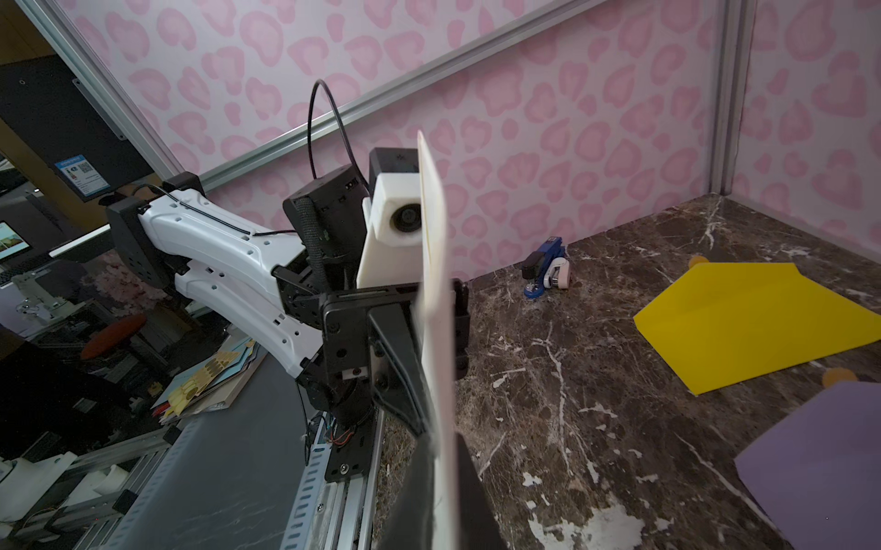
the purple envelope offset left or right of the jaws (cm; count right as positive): 32.3
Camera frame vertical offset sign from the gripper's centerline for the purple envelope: down
